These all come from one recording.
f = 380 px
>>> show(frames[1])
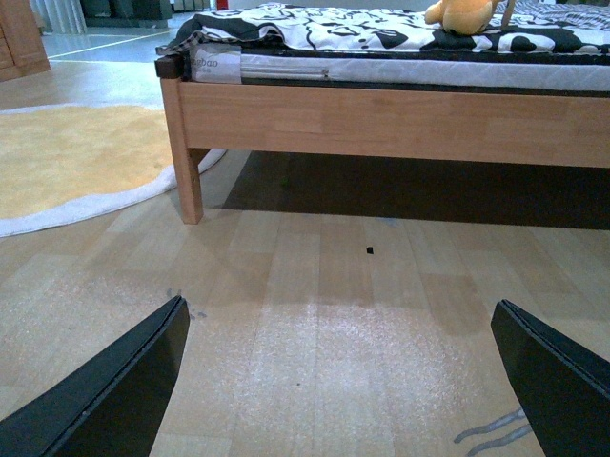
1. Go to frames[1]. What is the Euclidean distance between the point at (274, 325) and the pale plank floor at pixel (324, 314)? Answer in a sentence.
The actual distance between the point at (274, 325) and the pale plank floor at pixel (324, 314) is close to 11.2 centimeters.
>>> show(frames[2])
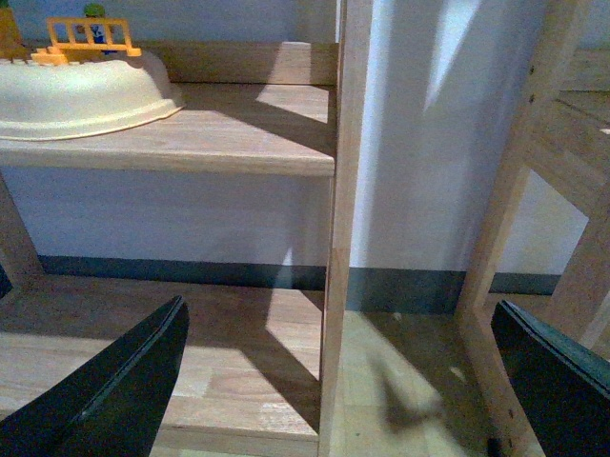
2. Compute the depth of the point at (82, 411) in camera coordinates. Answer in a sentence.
The point at (82, 411) appears at a camera distance of 6.1 centimeters.
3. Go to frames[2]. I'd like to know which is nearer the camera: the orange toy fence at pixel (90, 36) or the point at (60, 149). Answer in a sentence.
Of the point at (60, 149) and the orange toy fence at pixel (90, 36), the one nearer the lens is the point at (60, 149).
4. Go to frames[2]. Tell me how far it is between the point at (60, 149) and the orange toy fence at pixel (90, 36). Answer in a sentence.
The 3D distance between the point at (60, 149) and the orange toy fence at pixel (90, 36) comes to 14.5 centimeters.
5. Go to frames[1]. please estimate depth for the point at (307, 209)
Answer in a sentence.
Along the camera's viewing axis, the point at (307, 209) is 122.5 centimeters out.
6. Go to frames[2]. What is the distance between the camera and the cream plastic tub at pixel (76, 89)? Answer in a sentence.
The cream plastic tub at pixel (76, 89) appears at a camera distance of 32.2 centimeters.
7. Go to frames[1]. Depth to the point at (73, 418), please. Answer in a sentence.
The point at (73, 418) sits 6.1 centimeters from the camera.
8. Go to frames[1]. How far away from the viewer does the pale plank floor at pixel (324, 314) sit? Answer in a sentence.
The range from the camera to the pale plank floor at pixel (324, 314) is 83.0 centimeters.
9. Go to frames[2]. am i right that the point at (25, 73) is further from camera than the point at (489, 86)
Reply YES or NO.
NO
